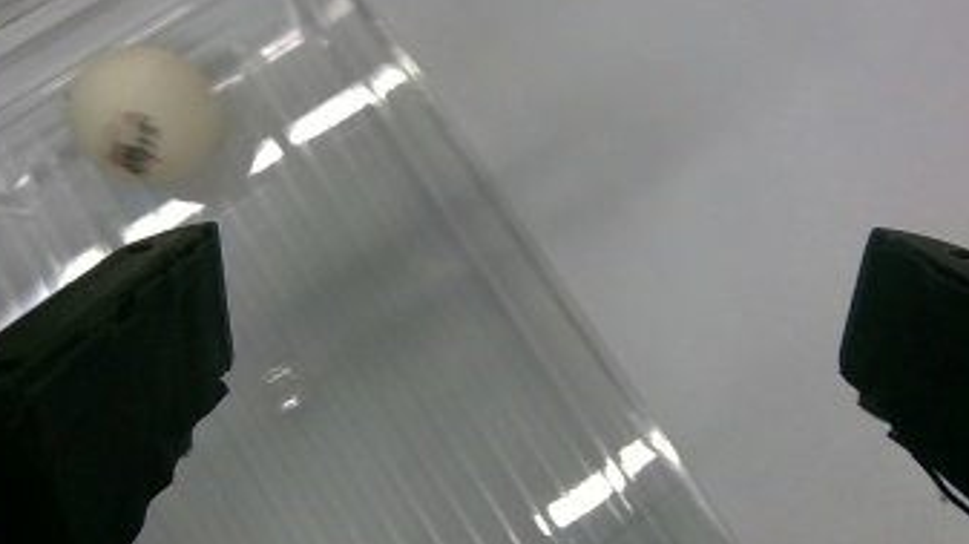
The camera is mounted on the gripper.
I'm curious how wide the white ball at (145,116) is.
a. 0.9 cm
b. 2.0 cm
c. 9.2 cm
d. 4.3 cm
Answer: d
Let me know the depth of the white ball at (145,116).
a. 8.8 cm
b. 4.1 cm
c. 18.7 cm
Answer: c
